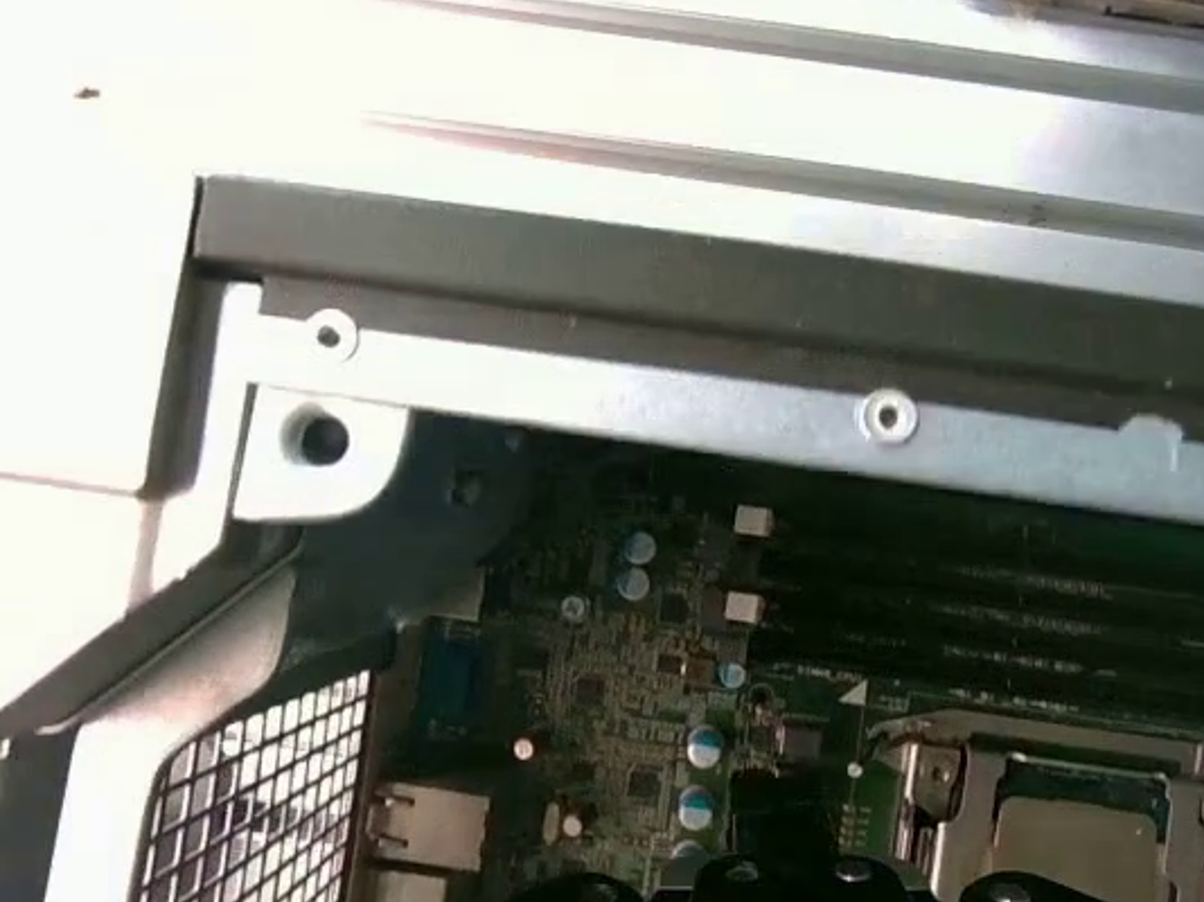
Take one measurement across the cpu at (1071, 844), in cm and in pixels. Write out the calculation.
Real span ≈ 4.1 cm
Edges: (995, 824), (1160, 869)
Span in the image = √((1160 − 995)² + (869 − 824)²) = 171 px
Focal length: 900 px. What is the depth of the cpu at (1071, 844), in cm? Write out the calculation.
Depth = focal length × real span / span in the image = 900 × 4.1 / 171 = 21.6 cm
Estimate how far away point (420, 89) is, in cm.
25.8
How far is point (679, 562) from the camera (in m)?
0.23
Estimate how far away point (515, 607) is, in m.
0.23
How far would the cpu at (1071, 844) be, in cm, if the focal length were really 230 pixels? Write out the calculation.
Depth = focal length × real span / span in the image = 230 × 4.1 / 171 = 5.5 cm
